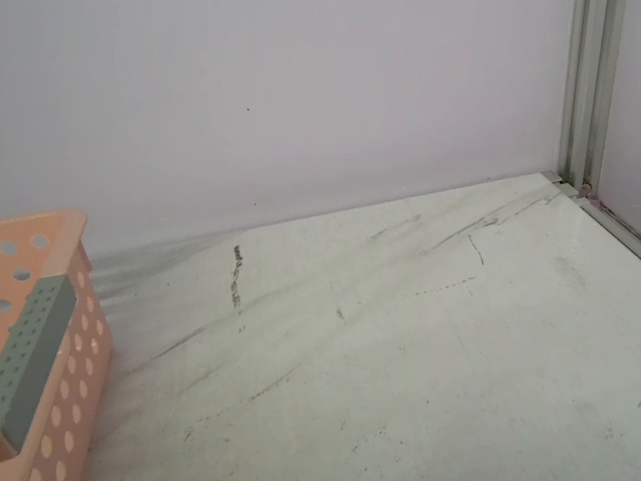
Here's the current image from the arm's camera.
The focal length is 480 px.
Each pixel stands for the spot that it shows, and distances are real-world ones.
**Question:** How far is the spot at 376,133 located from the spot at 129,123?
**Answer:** 19.1 centimeters

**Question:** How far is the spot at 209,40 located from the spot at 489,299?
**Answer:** 26.8 centimeters

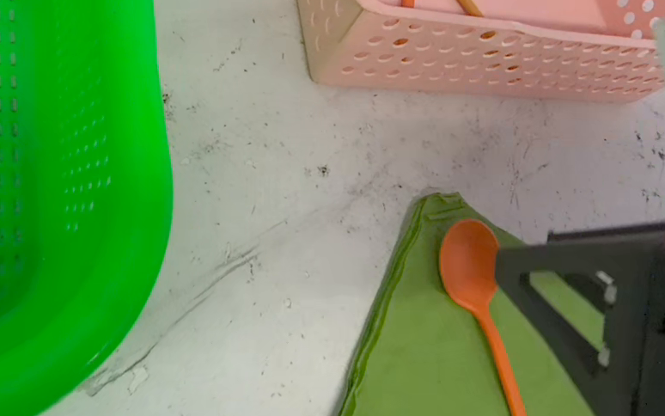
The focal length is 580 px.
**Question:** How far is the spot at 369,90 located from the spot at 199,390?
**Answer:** 18.7 centimeters

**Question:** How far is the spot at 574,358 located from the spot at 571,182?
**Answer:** 19.7 centimeters

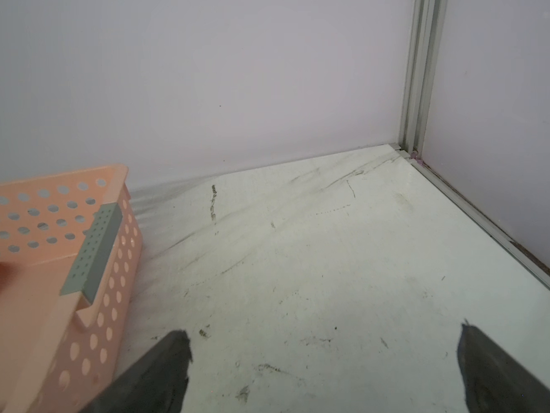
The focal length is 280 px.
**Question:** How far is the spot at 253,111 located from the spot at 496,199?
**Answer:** 34.0 centimeters

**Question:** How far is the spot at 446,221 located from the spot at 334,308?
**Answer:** 16.6 centimeters

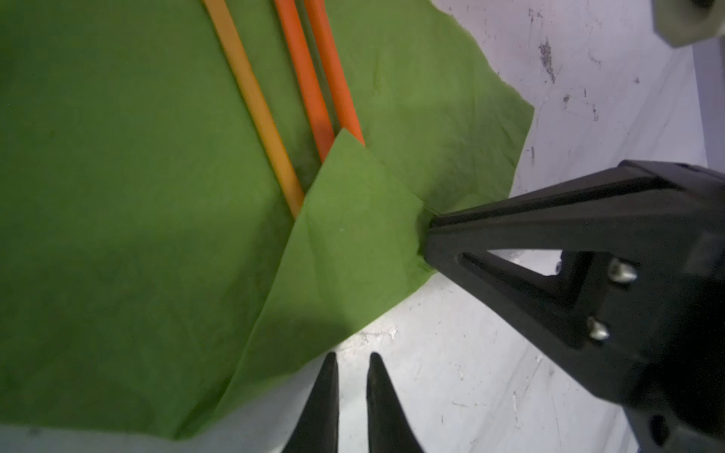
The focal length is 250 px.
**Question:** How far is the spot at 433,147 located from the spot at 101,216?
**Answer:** 12.9 centimeters

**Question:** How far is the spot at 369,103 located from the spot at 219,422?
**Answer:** 12.9 centimeters

